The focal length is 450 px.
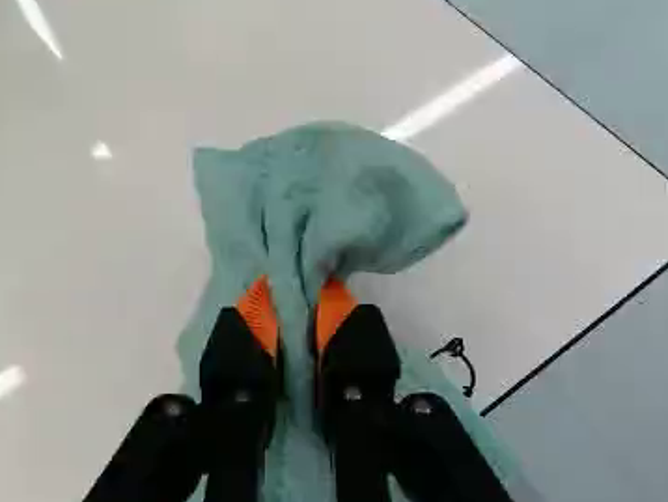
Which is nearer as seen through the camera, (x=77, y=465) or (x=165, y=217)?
(x=77, y=465)

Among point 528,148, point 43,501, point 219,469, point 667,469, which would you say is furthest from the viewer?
point 667,469

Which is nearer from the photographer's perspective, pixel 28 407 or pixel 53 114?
pixel 28 407

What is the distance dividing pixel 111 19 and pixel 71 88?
0.267 ft

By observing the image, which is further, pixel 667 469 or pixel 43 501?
pixel 667 469

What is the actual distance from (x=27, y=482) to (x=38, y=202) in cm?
19.0

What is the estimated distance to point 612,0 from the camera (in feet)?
4.530

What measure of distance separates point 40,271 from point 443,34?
1.181ft

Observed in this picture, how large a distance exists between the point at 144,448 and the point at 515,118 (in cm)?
32.1

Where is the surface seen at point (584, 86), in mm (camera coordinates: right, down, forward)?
(700, -464, 1278)

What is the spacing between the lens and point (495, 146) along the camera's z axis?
0.325 m

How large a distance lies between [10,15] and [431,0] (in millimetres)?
397

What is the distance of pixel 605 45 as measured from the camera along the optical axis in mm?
1325

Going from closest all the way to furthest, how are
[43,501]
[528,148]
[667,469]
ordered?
1. [43,501]
2. [528,148]
3. [667,469]

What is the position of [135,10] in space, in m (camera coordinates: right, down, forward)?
(-0.185, -0.224, 0.382)

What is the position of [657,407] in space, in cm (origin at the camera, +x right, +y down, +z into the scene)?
(66.0, 31.8, 99.7)

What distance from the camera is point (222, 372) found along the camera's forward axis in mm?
125

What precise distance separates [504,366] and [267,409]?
0.624ft

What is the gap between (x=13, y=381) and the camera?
0.276 meters

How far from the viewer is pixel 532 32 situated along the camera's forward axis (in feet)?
4.418

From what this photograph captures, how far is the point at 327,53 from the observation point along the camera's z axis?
0.357 meters

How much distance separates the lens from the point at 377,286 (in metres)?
0.293

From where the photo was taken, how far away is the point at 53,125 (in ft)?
1.124
